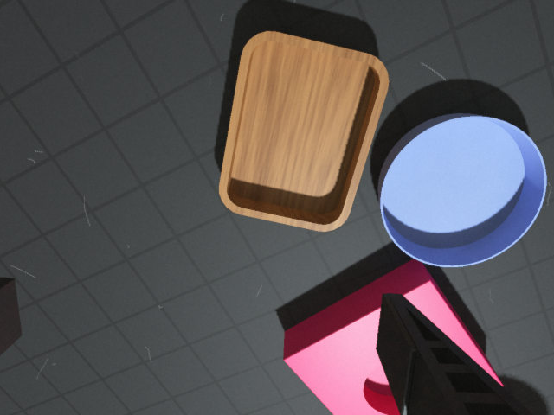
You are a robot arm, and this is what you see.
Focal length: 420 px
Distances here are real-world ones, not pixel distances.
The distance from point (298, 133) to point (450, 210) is 4 inches.
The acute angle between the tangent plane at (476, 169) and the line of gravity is 90 deg.
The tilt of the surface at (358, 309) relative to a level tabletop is 90 deg.
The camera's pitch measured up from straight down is 23 deg.
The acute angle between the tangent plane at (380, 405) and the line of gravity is 0 deg.
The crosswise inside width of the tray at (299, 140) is 3 inches.
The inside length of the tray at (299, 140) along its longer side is 4 inches.
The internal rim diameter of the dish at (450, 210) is 4 inches.
